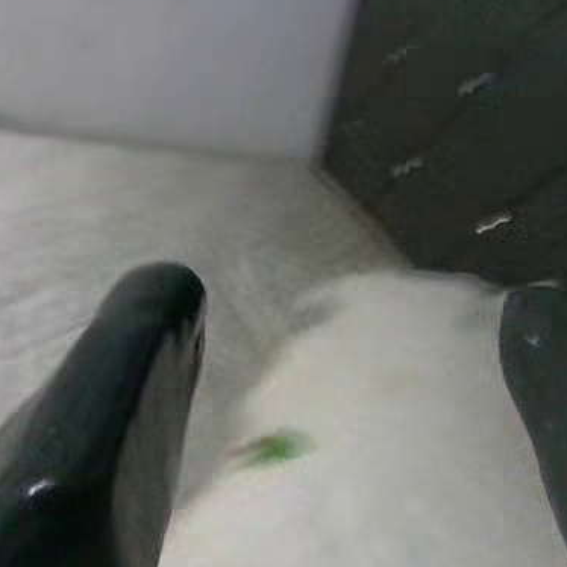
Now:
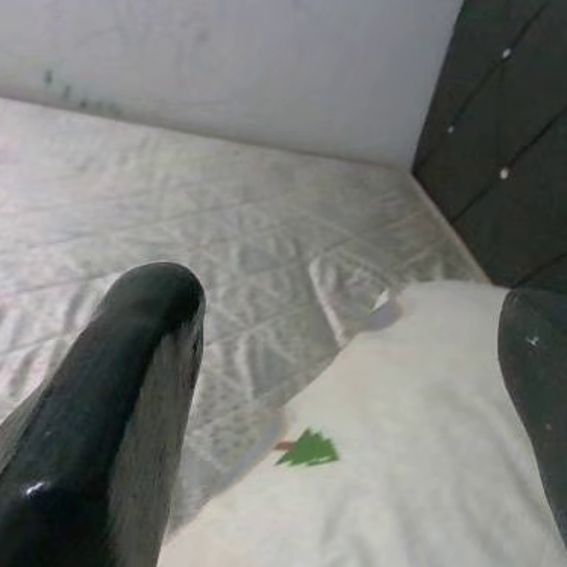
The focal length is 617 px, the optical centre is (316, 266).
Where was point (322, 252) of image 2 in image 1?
[244, 253]
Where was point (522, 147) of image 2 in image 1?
[423, 139]
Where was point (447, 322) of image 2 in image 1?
[387, 313]
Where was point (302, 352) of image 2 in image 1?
[241, 356]
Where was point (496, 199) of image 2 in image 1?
[402, 189]
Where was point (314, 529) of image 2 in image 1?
[305, 528]
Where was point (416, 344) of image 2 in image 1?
[363, 338]
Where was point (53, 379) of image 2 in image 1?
on the gripper
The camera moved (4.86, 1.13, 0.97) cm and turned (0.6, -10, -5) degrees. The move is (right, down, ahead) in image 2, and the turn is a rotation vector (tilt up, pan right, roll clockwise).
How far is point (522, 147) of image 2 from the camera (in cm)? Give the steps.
In image 1: (423, 139)
Lens distortion: small
Without the rotation = (423, 139) rotated by (-0.6, 10, 5) degrees = (549, 155)
Parallax in x = 549 − 522 = 27 px
Pixels from centre = 549 − 316 = 233 px
Depth = (focal length × move right − pixels from centre × move ahead) ÷ parallax = (617 × 4.86 − 233 × 0.97) ÷ 27 = (2998.62 − 226.01) ÷ 27 = 2772.61 ÷ 27 = 102.7 cm
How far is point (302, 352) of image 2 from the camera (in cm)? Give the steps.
In image 1: (241, 356)
Lens distortion: small
Without the rotation = (241, 356) rotated by (-0.6, 10, 5) degrees = (341, 360)
Parallax in x = 341 − 302 = 39 px
Pixels from centre = 341 − 316 = 25 px
Depth = (focal length × move right − pixels from centre × move ahead) ÷ parallax = (617 × 4.86 − 25 × 0.97) ÷ 39 = (2998.62 − 24.25) ÷ 39 = 2974.37 ÷ 39 = 76.3 cm
